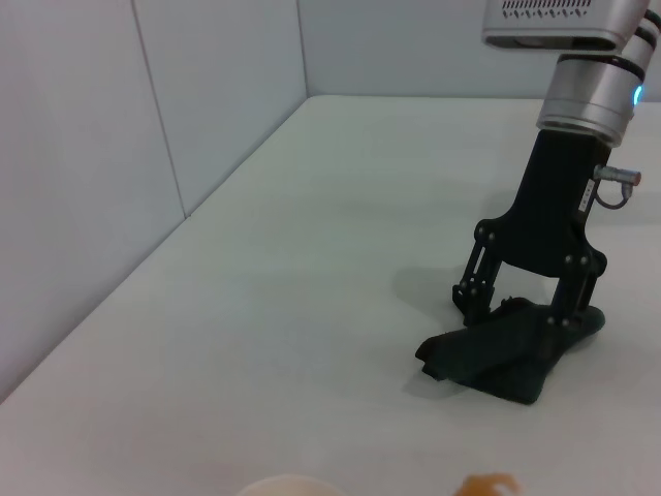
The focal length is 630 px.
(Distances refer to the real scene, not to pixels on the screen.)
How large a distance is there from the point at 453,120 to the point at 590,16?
0.515 m

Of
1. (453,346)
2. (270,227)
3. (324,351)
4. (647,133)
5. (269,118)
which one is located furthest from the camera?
(269,118)

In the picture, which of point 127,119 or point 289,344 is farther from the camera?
point 127,119

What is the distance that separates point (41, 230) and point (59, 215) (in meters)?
0.021

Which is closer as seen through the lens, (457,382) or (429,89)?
(457,382)

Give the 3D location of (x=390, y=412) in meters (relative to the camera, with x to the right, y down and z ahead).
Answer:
(0.047, 0.112, 0.438)

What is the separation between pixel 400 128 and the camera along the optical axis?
0.857m

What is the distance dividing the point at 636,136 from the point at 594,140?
448mm

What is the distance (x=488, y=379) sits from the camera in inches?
17.44

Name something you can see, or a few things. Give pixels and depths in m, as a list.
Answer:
- rag (496,362): 0.441 m
- wall (125,155): 0.583 m

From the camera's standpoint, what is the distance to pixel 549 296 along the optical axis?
53.2cm

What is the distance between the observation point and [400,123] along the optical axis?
875 millimetres

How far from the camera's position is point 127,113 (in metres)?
0.576

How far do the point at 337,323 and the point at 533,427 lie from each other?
17.3 cm

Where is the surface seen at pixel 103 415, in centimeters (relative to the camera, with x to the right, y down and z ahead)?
(-15.8, 11.9, 45.7)

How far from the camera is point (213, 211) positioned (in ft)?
2.307

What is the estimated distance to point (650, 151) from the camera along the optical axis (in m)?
0.737

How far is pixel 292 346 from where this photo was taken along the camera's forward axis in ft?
1.651
